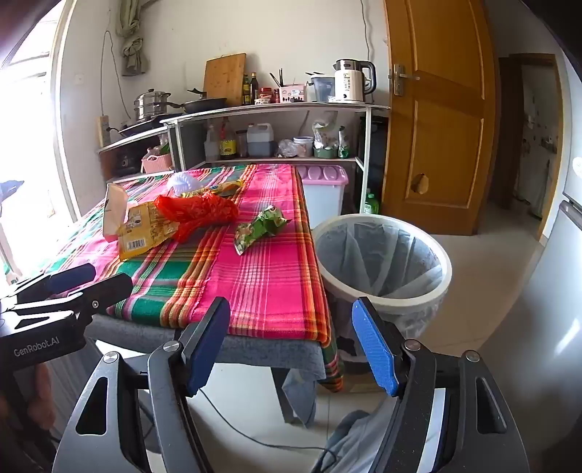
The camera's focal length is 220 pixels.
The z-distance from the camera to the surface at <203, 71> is 1.153m.
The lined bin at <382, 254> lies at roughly 0.443m from the camera.
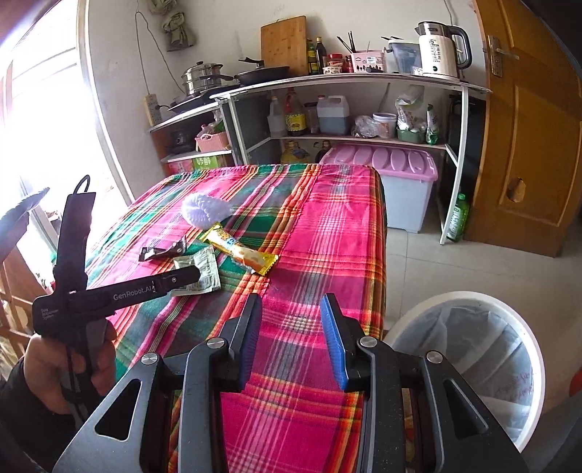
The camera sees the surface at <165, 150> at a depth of 1.289m.
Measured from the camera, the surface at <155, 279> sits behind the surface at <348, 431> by 0.044m.
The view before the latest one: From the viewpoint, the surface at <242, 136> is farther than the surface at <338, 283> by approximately 1.019m.
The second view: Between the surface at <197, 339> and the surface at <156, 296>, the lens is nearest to the surface at <156, 296>.
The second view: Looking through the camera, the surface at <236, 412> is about 0.129m away.
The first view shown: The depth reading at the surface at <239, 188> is 0.459m.
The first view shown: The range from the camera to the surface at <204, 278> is 0.217m.
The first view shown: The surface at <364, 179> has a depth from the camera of 1.049m.
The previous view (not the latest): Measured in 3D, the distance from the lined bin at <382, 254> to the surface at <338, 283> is 0.222m.
